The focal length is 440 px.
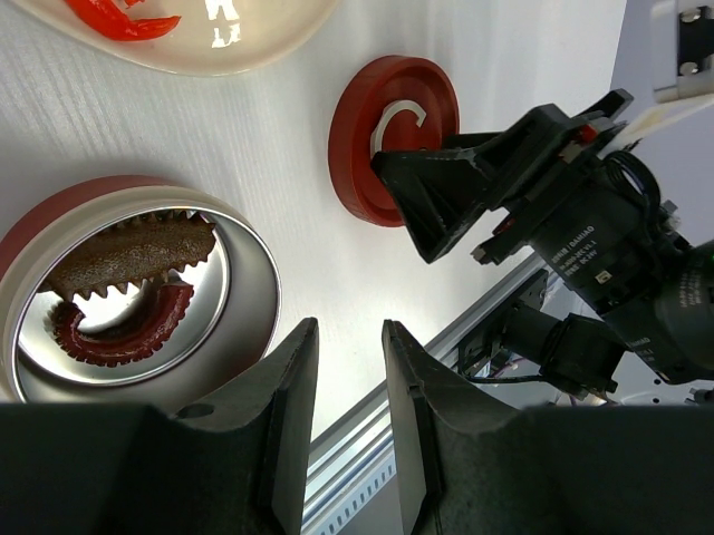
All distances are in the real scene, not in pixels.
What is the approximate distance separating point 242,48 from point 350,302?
195 mm

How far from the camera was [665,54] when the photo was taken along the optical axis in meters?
0.177

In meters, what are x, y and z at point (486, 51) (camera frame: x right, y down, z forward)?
(0.105, -0.179, 0.352)

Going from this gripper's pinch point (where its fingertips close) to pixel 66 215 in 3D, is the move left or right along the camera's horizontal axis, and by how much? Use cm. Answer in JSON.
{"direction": "left", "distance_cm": 10.1}

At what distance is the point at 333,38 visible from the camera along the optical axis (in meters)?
0.248

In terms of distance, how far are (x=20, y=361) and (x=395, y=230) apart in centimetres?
25.1

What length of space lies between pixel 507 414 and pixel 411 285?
1.079ft

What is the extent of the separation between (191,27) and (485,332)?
0.446 meters

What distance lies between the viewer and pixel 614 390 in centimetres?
44.0

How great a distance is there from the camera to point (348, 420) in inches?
15.70

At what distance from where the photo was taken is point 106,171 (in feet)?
0.627

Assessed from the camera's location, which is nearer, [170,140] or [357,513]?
[170,140]

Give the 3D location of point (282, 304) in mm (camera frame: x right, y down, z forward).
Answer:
(-51, 22, 292)

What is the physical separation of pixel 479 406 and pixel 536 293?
566mm

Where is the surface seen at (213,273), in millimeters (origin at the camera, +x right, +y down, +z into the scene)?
(-78, 1, 234)

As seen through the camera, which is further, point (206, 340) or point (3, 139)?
point (206, 340)

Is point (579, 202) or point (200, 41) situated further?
point (579, 202)

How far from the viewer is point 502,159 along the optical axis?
0.208 m

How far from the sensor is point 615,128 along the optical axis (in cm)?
20.8

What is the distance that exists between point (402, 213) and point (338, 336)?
12.5 centimetres

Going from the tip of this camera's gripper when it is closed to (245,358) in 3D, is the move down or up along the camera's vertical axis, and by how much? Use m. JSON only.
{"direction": "down", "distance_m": 0.026}

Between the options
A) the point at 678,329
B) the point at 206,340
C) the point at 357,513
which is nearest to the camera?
the point at 678,329

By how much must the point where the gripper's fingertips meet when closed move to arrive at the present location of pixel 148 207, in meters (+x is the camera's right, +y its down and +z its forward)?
(-0.076, -0.043, 0.011)

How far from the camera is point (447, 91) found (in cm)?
30.5

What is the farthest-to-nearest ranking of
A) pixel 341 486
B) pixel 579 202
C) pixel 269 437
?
pixel 341 486, pixel 579 202, pixel 269 437

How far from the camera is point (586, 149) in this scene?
19.5cm

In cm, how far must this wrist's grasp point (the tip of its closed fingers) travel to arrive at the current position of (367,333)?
22.6
